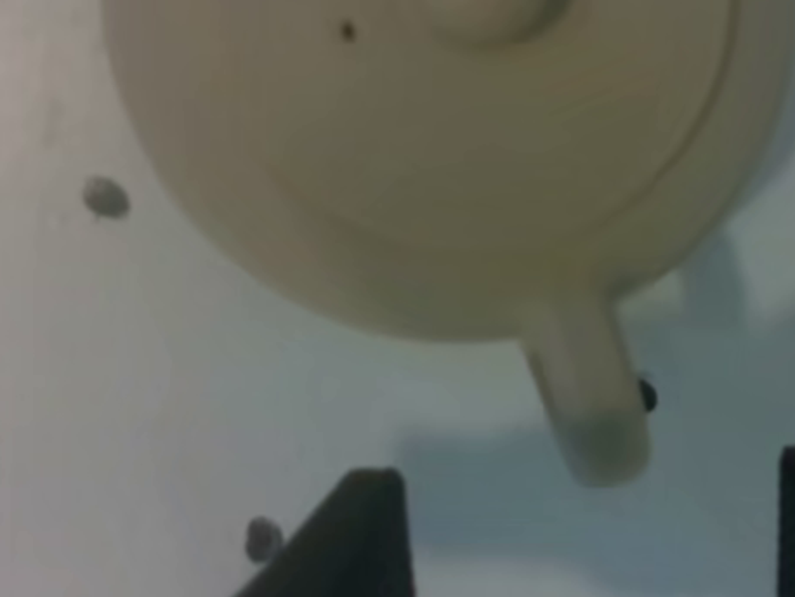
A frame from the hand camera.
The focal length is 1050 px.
<question>To grasp the handle at (587,403), what opening width is needed (cm)? Reply in plain English.</question>
<answer>About 1.2 cm across.</answer>
<question>Depth reading at the handle at (587,403) (cm)? Reply in plain English.</question>
<answer>Roughly 13.1 cm from the viewpoint.</answer>
